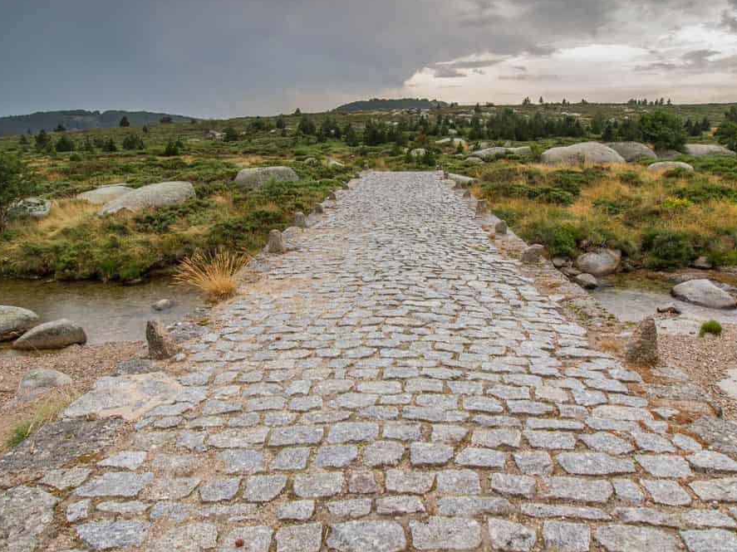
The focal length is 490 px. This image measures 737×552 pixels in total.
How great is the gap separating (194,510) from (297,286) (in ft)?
15.9

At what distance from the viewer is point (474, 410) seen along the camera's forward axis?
3.85 m

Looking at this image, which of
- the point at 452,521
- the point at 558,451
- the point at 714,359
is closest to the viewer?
the point at 452,521

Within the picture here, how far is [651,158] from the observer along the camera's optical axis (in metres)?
30.0

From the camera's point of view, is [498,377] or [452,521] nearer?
[452,521]

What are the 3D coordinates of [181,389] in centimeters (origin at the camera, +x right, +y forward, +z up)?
(-161, 443, -99)

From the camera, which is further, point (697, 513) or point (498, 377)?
point (498, 377)

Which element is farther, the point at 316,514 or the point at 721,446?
the point at 721,446

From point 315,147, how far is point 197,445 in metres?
38.5

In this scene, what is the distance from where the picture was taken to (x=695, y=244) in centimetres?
1204

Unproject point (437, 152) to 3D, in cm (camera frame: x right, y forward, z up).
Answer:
(516, 3537, 906)

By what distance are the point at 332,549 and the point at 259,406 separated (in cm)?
167

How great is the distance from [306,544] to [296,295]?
4770 millimetres

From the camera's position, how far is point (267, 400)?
4127mm

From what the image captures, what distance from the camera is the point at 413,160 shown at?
32.0 metres

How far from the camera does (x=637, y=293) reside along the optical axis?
385 inches

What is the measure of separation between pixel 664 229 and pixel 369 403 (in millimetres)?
11426

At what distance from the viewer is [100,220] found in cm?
1496

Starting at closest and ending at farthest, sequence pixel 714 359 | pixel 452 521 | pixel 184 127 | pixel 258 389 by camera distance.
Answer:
1. pixel 452 521
2. pixel 258 389
3. pixel 714 359
4. pixel 184 127

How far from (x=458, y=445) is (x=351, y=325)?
2631 millimetres

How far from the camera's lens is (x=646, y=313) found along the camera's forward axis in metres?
8.47

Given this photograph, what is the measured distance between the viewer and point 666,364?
4.81 meters

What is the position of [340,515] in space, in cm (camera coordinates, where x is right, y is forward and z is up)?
(-14, 279, -133)
